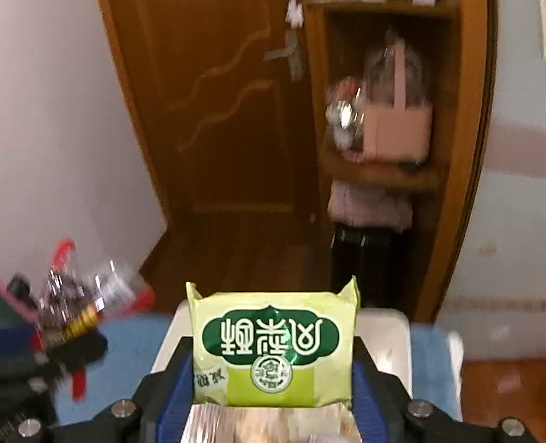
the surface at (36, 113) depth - 0.90 m
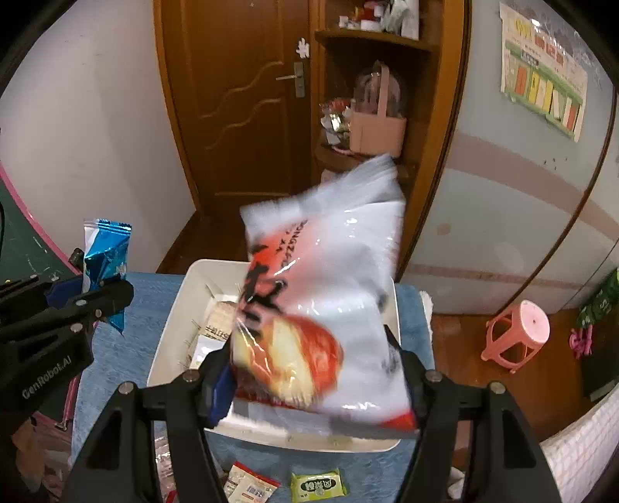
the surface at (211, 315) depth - 0.36 m
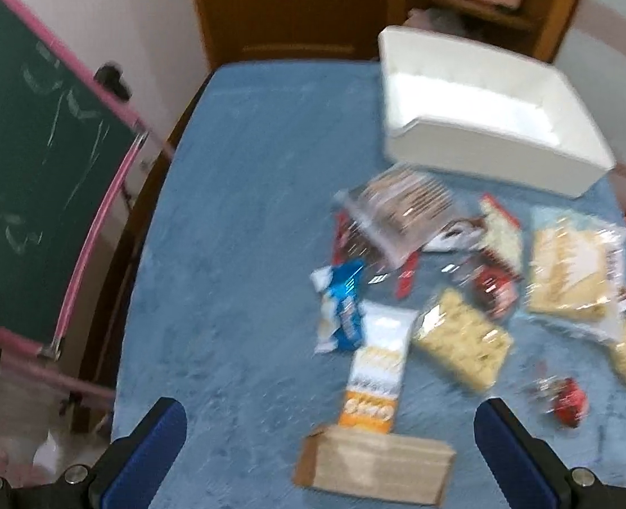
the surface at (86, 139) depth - 0.53 m
